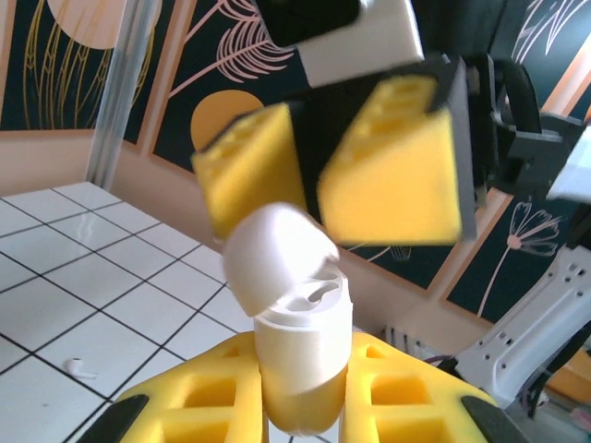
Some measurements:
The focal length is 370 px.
1. Tell which is farther away: the white charging case at 303,355 or the spot at pixel 155,269. Tell me briefly.
Probably the spot at pixel 155,269.
2. Say which is nearer to the lens: the spot at pixel 328,43 or the spot at pixel 45,411. Tell me briefly.
the spot at pixel 328,43
3. Length of the straight line joining the white charging case at 303,355 and the spot at pixel 496,245? Answer in a sentence.
It comes to 734 mm.
4. How far does the spot at pixel 437,401 lie from the point of view of this shot? Answer in a sentence.
I'd say 62 mm.
